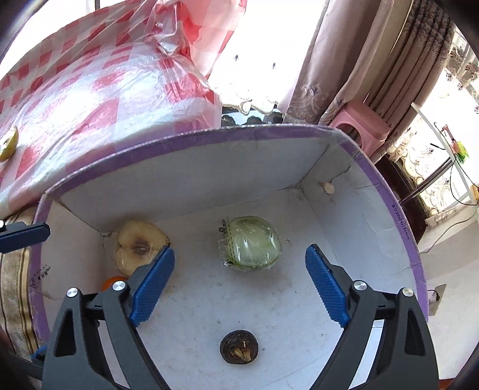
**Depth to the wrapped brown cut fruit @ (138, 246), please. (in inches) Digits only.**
6.4

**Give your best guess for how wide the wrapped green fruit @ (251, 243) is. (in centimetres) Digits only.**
6.3

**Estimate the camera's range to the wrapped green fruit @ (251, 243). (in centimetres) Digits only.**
17.5

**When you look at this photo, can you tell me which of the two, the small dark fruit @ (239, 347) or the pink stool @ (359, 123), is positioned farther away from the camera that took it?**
pink stool

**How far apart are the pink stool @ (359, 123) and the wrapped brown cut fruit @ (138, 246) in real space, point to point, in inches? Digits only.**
39.0

